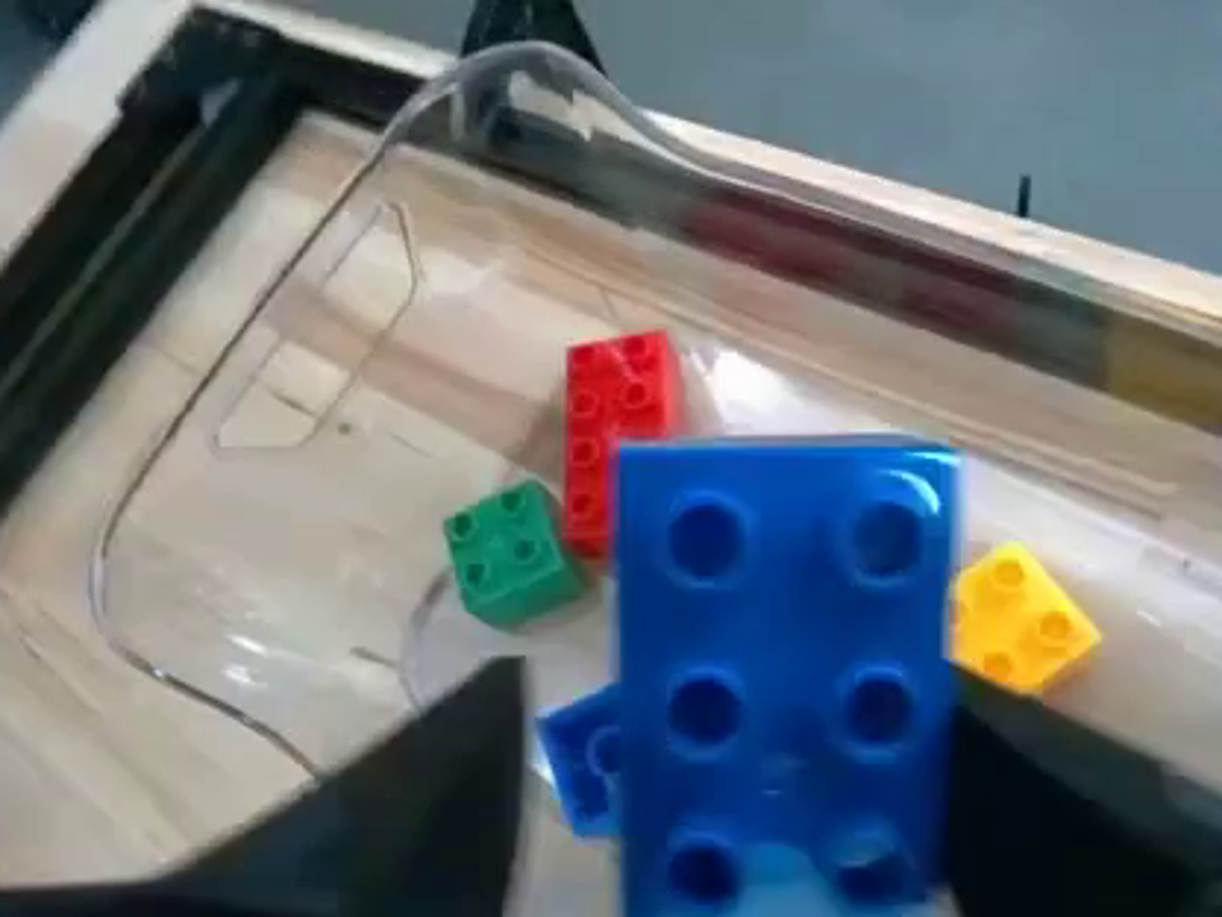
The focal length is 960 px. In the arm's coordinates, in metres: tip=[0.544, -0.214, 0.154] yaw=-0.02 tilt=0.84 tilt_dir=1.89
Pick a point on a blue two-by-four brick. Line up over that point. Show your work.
Blue two-by-four brick: at (779, 539)
Spot straight below the gripper: (729, 694)
Gap right in the image ≈ 0.011 m
Gap up in the image ≈ 0.007 m
Image right, in the arm's axes = (cos(yaw), sin(yaw)) = (cos(-0.02), sin(-0.02)) = (1.000, -0.020)
Image up, in the arm's axes = (-sin(yaw), cos(yaw)) = (0.020, 1.000)
Move = gap right * image right + gap up * image up = 0.011 * (1.000, -0.020) + 0.007 * (0.020, 1.000) = (0.011, 0.007) m
New position = tip + move = (0.544, -0.214) + (0.011, 0.007) = (0.555, -0.207) m
Length of the move = sqrt(0.011^2 + 0.007^2) = 0.013 m
Lined up to begin with (within 0.02 m)? 0.013 < 0.02, so yes
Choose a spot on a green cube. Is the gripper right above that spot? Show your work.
Green cube: at (518, 574)
Spot straight below the gripper: (729, 694)
Gap right in the image ≈ -0.097 m
Gap up in the image ≈ 0.075 m
Image right, in the arm's axes = (cos(yaw), sin(yaw)) = (cos(-0.02), sin(-0.02)) = (1.000, -0.020)
Image up, in the arm's axes = (-sin(yaw), cos(yaw)) = (0.020, 1.000)
Move = gap right * image right + gap up * image up = -0.097 * (1.000, -0.020) + 0.075 * (0.020, 1.000) = (-0.096, 0.077) m
New position = tip + move = (0.544, -0.214) + (-0.096, 0.077) = (0.448, -0.137) m
Length of the move = sqrt((-0.096)^2 + 0.077^2) = 0.123 m
Lined up (within 0.02 m)? 0.123 >= 0.02, so no
